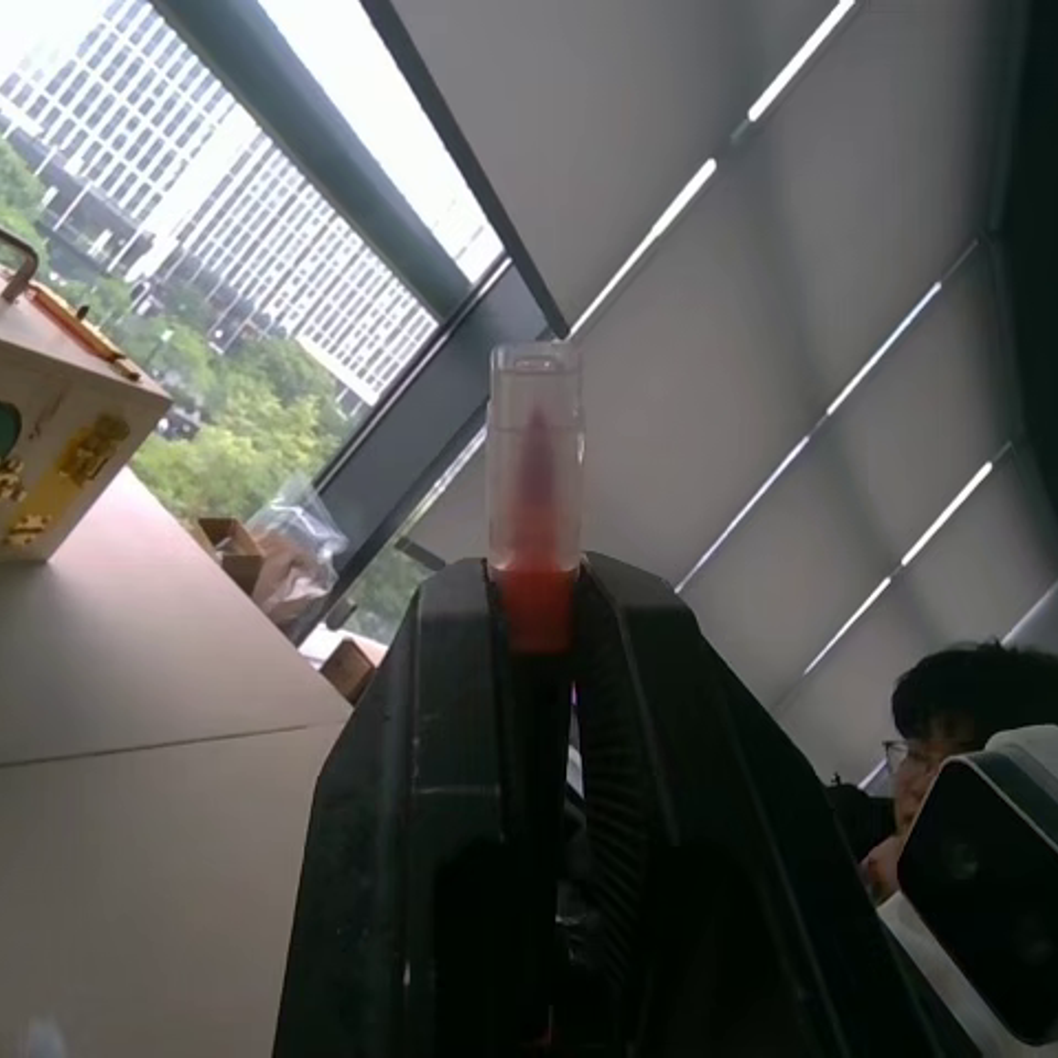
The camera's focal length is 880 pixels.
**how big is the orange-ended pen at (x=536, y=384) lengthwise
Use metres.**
It measures roughly 0.034m.

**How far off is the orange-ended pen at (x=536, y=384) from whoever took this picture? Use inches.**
I'd estimate 3.7in.

